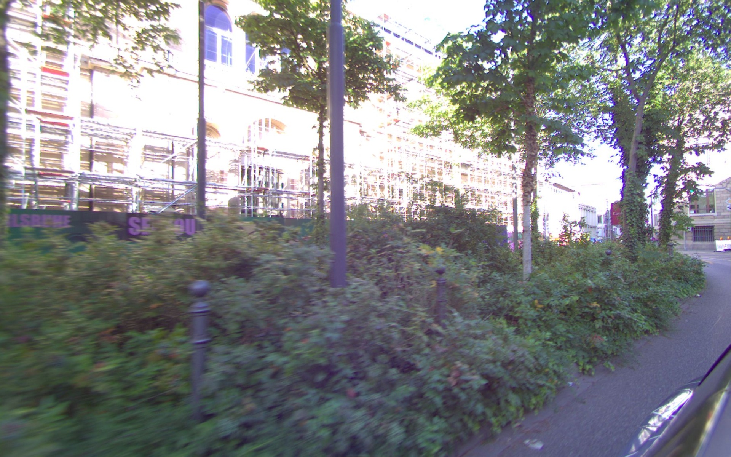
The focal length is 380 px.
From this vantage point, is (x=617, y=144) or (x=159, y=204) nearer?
(x=617, y=144)

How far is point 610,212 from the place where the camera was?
3141cm

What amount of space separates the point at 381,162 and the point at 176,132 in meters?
16.8

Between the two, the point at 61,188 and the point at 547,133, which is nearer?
the point at 61,188

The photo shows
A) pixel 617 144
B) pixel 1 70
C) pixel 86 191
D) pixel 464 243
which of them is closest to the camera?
pixel 1 70

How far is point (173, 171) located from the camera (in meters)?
18.6

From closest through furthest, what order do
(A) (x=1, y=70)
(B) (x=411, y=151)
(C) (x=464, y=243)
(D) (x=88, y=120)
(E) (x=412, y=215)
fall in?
(A) (x=1, y=70)
(E) (x=412, y=215)
(C) (x=464, y=243)
(D) (x=88, y=120)
(B) (x=411, y=151)

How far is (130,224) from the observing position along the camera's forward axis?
7.93 m

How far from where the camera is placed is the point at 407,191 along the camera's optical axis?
8.34m

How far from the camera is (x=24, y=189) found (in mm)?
16071

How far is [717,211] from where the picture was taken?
43676mm

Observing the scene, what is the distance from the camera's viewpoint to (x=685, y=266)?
31.6ft

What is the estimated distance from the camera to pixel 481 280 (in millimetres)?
5999

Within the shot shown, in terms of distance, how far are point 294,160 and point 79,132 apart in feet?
38.3

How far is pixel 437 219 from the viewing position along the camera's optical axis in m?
6.81

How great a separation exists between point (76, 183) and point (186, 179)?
15.3 ft

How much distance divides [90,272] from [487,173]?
137 feet

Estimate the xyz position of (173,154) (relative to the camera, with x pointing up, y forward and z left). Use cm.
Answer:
(331, 1857, 918)

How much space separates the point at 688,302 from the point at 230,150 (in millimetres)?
19318

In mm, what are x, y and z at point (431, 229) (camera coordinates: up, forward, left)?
(-94, 6945, -1305)

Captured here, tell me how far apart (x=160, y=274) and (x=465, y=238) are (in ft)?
17.5

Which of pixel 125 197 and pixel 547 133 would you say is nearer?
pixel 125 197

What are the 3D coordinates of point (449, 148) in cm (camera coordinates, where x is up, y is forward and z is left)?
(704, 3653, -859)
